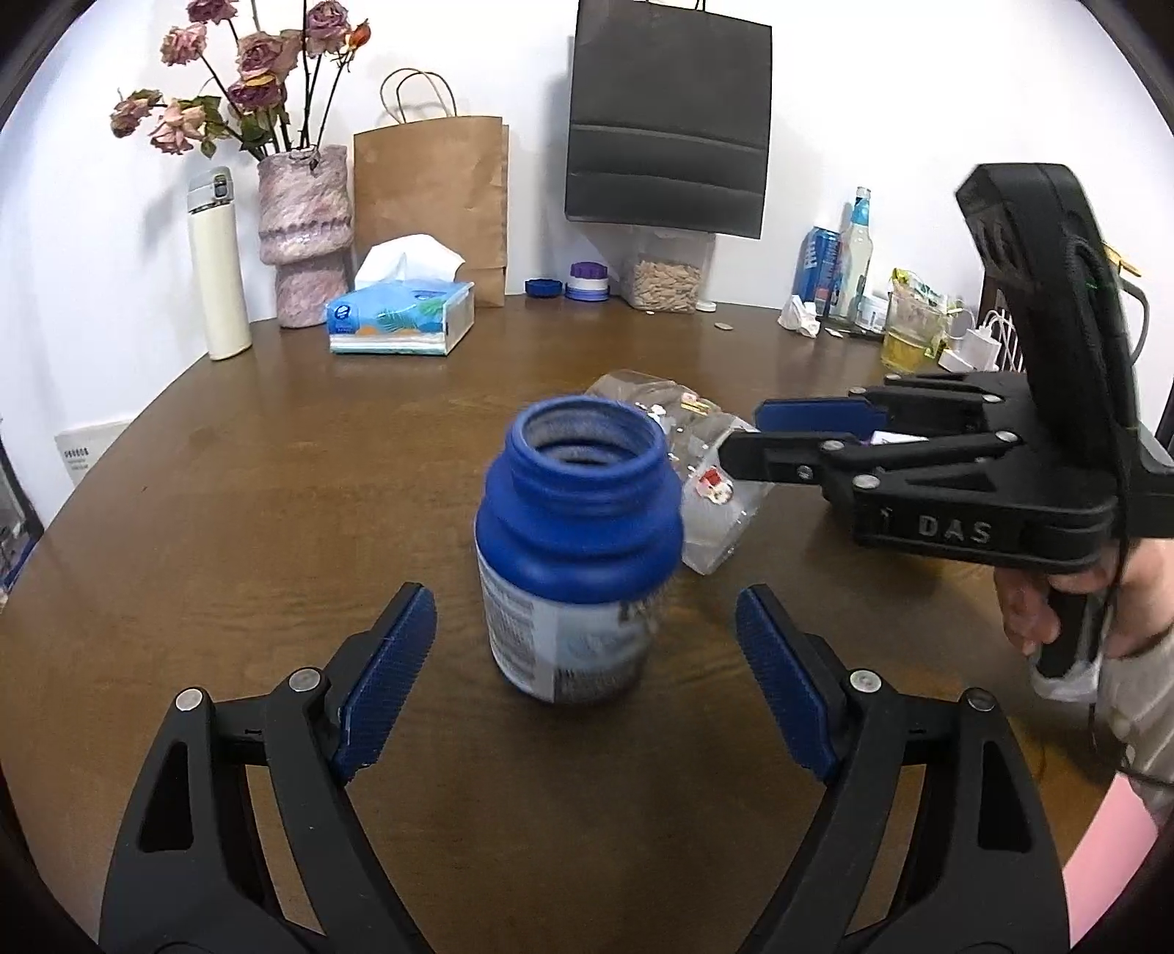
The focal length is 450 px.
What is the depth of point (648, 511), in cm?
10.9
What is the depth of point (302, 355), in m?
0.404
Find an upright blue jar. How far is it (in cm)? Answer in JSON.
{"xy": [580, 551], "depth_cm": 10.4}
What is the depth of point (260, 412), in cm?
30.4
